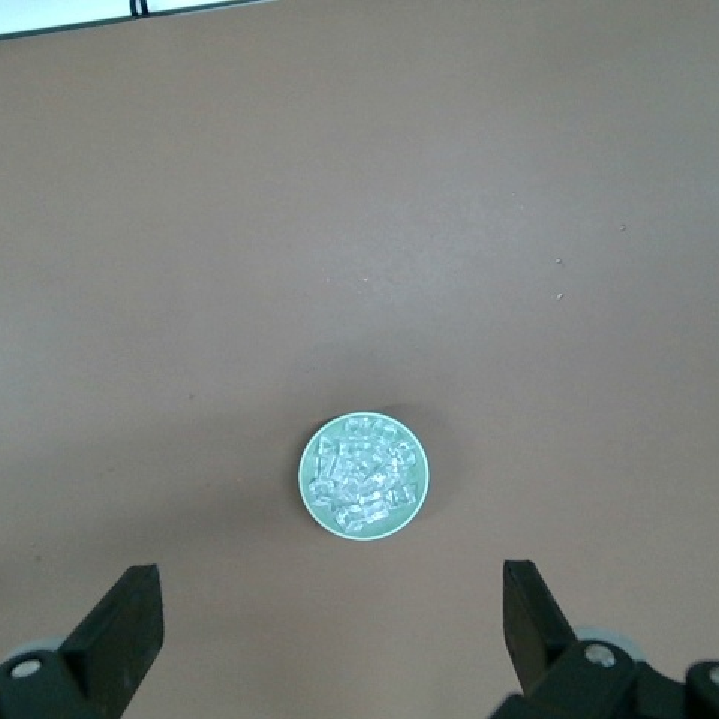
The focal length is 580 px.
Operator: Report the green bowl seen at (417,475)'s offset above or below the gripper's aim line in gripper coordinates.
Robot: Down: 4.3 inches.
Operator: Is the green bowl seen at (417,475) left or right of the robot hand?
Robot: Right.
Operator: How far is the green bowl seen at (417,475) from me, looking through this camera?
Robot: 23.8 inches.
